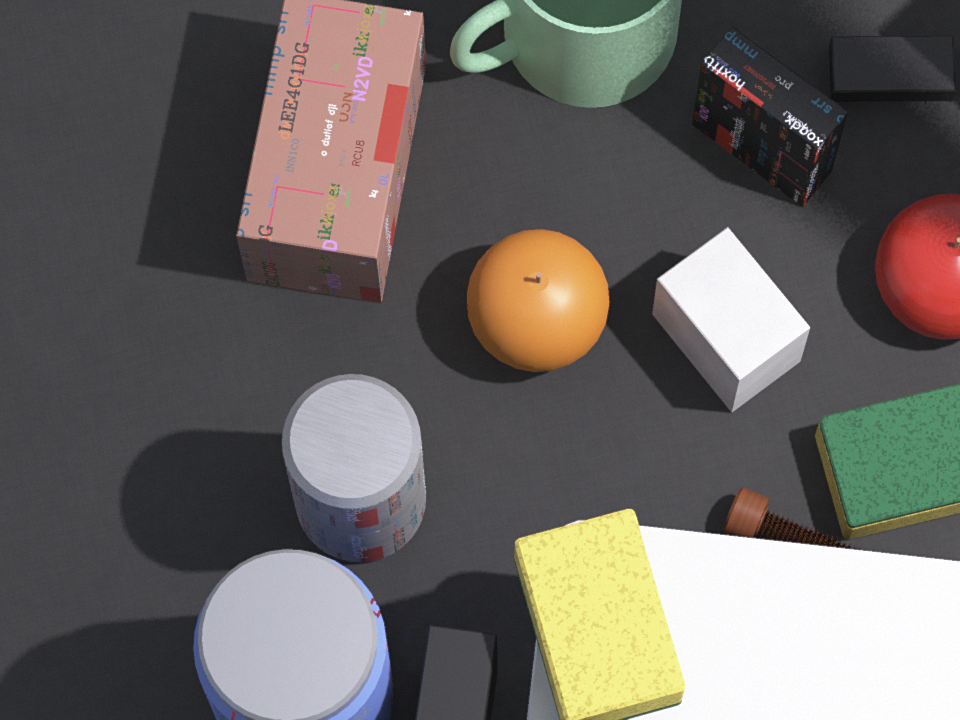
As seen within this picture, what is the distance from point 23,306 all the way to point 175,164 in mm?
109

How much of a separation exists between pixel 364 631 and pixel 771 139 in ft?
1.134

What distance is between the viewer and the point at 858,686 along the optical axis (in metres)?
1.678

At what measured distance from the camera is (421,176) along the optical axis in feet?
6.077

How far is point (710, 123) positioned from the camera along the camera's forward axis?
1.837 meters

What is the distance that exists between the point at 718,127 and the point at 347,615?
35.7 cm

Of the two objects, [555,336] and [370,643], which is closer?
[370,643]

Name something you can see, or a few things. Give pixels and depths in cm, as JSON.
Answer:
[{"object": "box", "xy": [332, 147], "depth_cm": 177.6}, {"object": "mug", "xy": [575, 50], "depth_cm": 178.6}]

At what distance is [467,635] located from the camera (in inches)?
66.38

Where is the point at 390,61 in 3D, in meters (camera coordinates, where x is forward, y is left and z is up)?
(1.788, 0.045, 0.150)

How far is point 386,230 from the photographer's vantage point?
1.791 metres

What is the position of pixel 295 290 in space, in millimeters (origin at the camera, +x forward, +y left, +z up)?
(1836, 95, 36)

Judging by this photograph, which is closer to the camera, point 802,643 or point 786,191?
point 802,643

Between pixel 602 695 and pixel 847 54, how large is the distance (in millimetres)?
403

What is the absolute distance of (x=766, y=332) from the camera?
1.763 m

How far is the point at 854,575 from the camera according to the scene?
1.692 m

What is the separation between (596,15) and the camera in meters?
1.872
